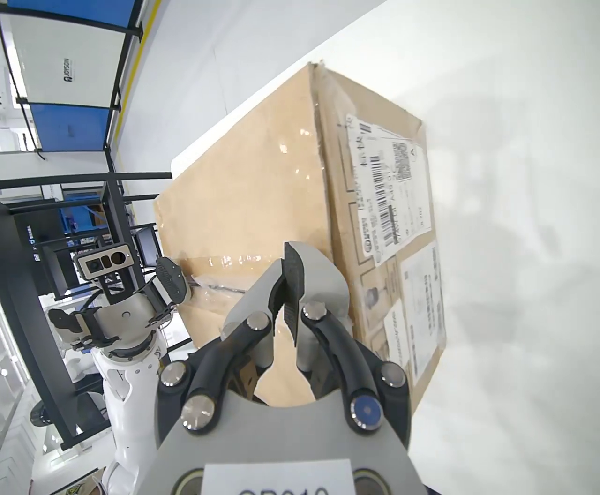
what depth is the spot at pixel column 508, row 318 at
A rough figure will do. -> ~20 cm.
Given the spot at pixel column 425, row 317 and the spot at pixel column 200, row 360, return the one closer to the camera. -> The spot at pixel column 200, row 360.
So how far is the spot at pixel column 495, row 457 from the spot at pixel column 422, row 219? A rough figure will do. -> ~29 cm.
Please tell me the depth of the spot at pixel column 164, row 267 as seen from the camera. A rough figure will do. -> ~28 cm.
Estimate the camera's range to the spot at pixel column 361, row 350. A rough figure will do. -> ~8 cm.
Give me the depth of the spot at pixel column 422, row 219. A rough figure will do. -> ~20 cm.
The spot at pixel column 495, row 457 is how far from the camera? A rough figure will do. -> ~23 cm.
